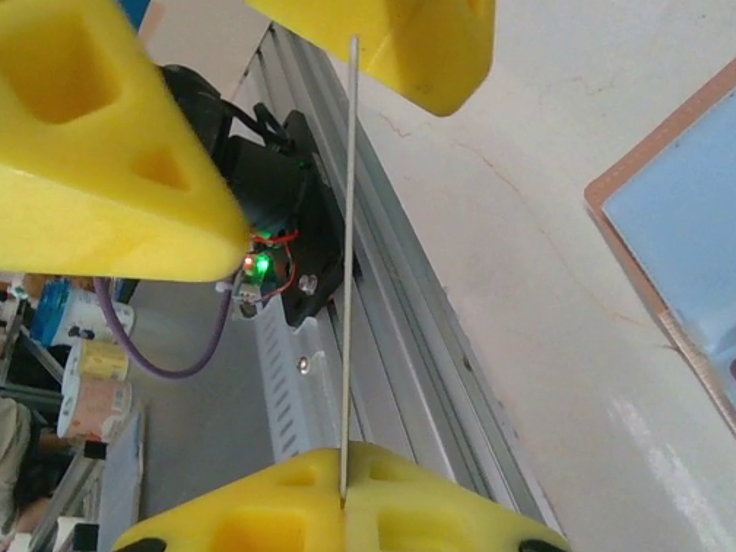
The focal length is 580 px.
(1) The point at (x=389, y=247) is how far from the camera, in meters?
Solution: Approximately 0.323 m.
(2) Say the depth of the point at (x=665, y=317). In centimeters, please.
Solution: The camera is 18.1 cm from the point at (x=665, y=317).
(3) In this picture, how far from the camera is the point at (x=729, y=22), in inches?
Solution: It's 7.7 in away.
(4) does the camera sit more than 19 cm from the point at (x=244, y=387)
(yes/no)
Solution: Yes
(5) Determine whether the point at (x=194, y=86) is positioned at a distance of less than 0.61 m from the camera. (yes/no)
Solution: Yes
